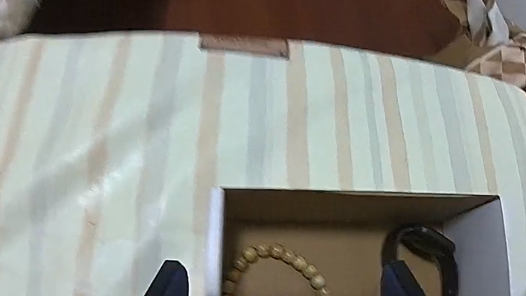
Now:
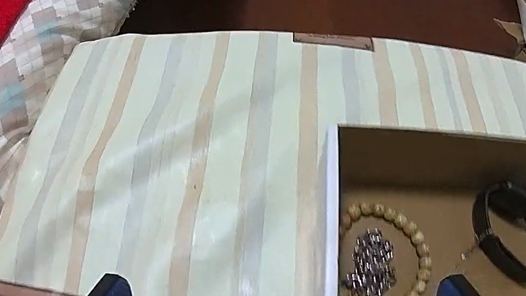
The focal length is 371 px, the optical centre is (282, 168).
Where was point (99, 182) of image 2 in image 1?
[1, 217]
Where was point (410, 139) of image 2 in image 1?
[306, 196]
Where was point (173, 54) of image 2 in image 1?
[71, 63]
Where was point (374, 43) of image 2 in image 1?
[290, 48]
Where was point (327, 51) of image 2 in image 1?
[235, 61]
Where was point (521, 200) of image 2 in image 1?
[435, 243]
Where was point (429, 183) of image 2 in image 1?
[333, 221]
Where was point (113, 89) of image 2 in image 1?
[12, 107]
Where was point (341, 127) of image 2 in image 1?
[227, 188]
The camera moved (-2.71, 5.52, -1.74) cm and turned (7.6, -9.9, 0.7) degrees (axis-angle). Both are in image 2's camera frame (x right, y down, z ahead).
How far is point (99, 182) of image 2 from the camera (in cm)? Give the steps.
Same point in image 1: (1, 217)
Lens distortion: too large to triangulate
Depth ~ 24.9 cm
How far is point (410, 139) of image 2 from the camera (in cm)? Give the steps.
Same point in image 1: (306, 196)
Lens distortion: too large to triangulate
Depth ~ 19.9 cm
